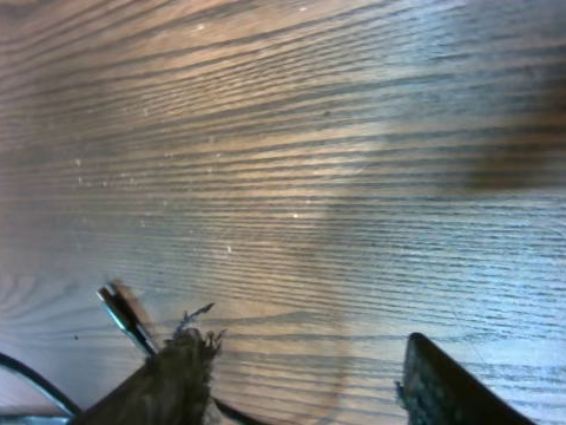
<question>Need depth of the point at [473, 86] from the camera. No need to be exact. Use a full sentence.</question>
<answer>From the viewpoint of this photo, the point at [473, 86] is 0.10 m away.</answer>
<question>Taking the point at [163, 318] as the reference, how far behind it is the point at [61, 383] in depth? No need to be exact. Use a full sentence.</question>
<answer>The point at [61, 383] sits deeper in the scene than the point at [163, 318], by 0.14 m.</answer>
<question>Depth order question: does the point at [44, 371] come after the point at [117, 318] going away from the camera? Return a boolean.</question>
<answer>True</answer>
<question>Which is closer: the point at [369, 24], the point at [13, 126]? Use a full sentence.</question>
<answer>The nearer to the camera, of the point at [369, 24] and the point at [13, 126], is the point at [369, 24].</answer>
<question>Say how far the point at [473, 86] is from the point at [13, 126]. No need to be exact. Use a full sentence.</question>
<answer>A string stretched from the point at [473, 86] to the point at [13, 126] would measure 0.24 m.</answer>
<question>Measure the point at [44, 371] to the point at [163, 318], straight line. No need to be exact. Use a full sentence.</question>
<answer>The point at [163, 318] lies at a distance from the point at [44, 371] of about 0.23 m.</answer>
